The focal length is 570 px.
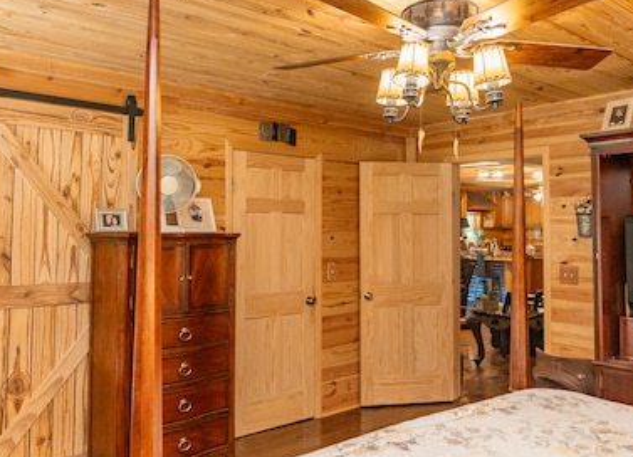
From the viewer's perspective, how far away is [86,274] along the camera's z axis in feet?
10.4

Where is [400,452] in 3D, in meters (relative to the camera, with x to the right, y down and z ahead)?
(0.23, 0.63, 1.66)

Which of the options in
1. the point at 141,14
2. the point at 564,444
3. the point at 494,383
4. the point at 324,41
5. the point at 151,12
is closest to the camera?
the point at 151,12

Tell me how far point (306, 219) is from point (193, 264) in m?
1.35

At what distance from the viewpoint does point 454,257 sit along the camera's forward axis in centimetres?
475

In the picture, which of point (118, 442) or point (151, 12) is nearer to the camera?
point (151, 12)

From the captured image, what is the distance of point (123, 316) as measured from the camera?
2834 mm

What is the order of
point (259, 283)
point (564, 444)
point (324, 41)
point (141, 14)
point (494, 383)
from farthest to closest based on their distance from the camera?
point (494, 383)
point (259, 283)
point (324, 41)
point (141, 14)
point (564, 444)

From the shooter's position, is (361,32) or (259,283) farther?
(259,283)

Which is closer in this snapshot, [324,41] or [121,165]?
[324,41]

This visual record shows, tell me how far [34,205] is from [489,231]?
9.61 meters

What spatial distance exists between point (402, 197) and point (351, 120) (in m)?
0.74

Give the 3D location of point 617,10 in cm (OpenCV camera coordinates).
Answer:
(123, -90, 245)

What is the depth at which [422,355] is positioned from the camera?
4668 millimetres

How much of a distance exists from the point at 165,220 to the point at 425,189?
224 centimetres

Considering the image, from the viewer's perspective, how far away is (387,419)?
433 centimetres

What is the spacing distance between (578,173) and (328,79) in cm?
183

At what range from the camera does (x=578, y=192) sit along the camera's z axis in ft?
13.2

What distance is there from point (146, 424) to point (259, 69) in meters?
2.35

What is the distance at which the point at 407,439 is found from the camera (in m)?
1.77

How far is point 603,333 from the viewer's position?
3.59 meters

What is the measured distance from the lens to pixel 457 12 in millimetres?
1977

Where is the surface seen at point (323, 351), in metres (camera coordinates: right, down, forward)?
(0.04, 0.93, 4.37)
